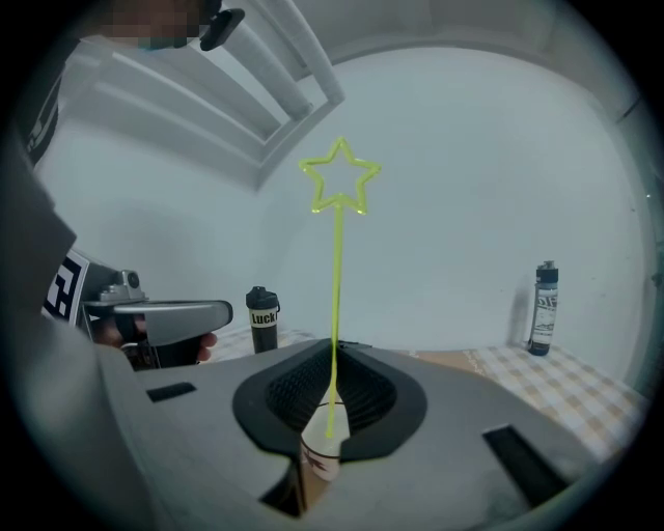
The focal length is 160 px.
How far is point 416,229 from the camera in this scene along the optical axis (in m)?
0.458

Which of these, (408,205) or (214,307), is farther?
(408,205)

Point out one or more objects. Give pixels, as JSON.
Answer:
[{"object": "cup", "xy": [319, 456]}, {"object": "star stick", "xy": [336, 270]}]

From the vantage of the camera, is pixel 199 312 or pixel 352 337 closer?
pixel 199 312

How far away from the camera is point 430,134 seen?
432 millimetres

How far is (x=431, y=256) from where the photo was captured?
0.438m

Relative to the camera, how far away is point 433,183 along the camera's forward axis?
1.430 feet

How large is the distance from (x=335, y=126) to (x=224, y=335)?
1.043 m

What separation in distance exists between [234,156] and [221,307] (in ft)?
2.913

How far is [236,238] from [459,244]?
897 mm

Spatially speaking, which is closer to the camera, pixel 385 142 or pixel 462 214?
pixel 462 214

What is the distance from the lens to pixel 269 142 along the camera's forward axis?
0.772m

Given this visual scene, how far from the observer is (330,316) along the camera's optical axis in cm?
56.5

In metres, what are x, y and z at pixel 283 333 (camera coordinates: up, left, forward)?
(-0.281, 0.195, 0.578)

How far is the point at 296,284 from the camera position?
63.3cm

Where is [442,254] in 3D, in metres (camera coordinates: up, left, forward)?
(0.026, -0.337, 0.424)

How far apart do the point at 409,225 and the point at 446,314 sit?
1.003ft

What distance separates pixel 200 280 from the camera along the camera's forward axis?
0.520 m
